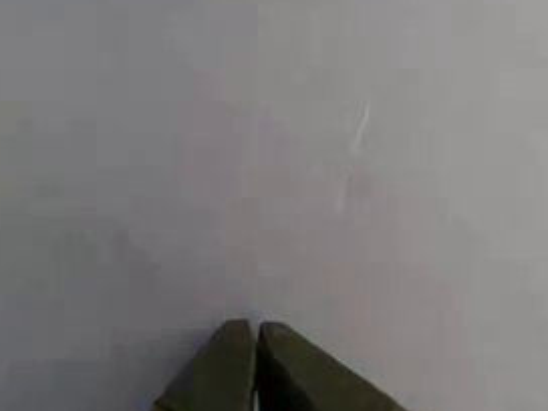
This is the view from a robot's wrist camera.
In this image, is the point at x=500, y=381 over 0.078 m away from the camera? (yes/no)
Yes.
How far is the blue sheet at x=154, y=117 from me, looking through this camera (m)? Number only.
0.098
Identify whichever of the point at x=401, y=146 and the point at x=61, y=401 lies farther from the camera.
point at x=401, y=146
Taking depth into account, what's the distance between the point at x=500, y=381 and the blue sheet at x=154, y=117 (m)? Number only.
0.074
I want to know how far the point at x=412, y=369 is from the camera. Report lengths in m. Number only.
0.110
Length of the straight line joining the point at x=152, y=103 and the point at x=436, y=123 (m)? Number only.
0.048
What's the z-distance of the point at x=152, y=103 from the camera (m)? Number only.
0.098
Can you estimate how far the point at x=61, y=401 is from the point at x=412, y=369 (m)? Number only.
0.057
